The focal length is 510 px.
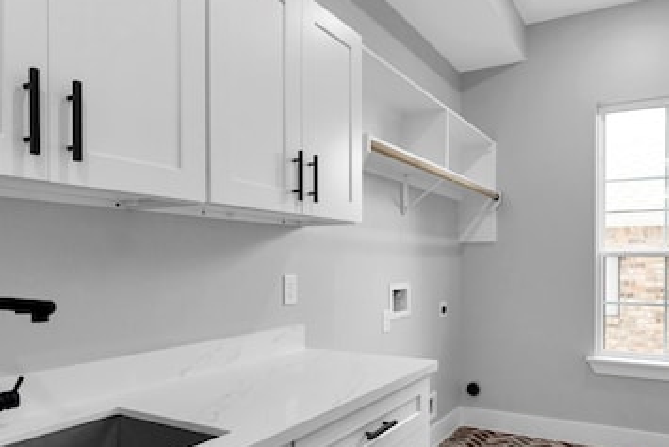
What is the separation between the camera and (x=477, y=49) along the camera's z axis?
12.1ft

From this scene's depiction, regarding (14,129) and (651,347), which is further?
(651,347)

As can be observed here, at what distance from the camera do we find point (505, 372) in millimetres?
3737

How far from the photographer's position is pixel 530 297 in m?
3.68

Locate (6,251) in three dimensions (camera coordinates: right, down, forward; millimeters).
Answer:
(-813, 83, 1480)

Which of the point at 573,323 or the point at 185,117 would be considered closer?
the point at 185,117

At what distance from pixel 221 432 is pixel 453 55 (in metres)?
3.31

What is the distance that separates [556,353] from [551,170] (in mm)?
1362

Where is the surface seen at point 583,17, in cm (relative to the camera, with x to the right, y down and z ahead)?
(182, -148, 360)

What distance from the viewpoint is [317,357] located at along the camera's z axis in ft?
7.09

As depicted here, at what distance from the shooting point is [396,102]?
3087 mm

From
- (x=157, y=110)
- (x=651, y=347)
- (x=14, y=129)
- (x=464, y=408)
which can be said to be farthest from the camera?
(x=464, y=408)

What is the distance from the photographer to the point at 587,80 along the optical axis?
11.6 ft

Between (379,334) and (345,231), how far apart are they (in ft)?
2.24

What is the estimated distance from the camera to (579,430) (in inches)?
132

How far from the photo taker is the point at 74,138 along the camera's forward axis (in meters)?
1.27

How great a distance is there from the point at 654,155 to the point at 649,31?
850 millimetres

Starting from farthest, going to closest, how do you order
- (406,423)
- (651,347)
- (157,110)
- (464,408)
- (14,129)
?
(464,408) > (651,347) > (406,423) > (157,110) > (14,129)

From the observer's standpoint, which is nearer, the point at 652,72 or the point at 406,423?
the point at 406,423

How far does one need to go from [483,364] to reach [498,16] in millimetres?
2503

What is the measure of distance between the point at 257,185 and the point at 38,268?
63 cm

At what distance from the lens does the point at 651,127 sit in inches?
132

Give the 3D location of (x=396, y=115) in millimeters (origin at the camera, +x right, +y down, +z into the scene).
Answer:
(409, -645, 3190)
